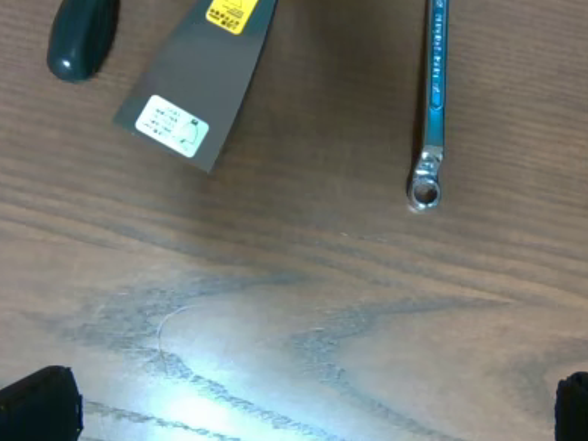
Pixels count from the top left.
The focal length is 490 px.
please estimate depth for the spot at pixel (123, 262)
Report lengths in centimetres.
23.4 centimetres
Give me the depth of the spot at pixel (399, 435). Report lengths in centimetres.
23.8 centimetres
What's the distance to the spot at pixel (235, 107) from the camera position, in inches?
9.3 inches
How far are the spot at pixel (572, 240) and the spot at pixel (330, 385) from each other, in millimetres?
145 millimetres
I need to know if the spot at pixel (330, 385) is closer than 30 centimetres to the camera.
yep
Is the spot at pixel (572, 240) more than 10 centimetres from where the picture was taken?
yep
